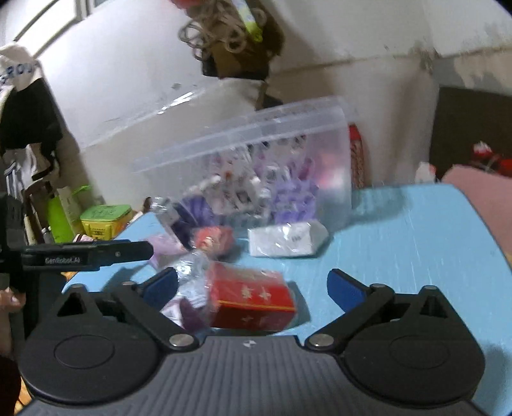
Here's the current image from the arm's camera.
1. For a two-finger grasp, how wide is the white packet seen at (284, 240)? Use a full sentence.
The width across the white packet seen at (284, 240) works out to 3.3 centimeters.
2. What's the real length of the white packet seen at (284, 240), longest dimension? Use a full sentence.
The longest visible dimension of the white packet seen at (284, 240) is 8.3 centimeters.
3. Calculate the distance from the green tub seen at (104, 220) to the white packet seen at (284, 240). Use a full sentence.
The segment joining the green tub seen at (104, 220) and the white packet seen at (284, 240) has a length of 102.2 centimeters.
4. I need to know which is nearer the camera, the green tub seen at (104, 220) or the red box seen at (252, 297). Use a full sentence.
Of the red box seen at (252, 297) and the green tub seen at (104, 220), the one nearer the lens is the red box.
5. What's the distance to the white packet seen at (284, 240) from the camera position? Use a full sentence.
The distance between the lens and the white packet seen at (284, 240) is 22.6 centimeters.
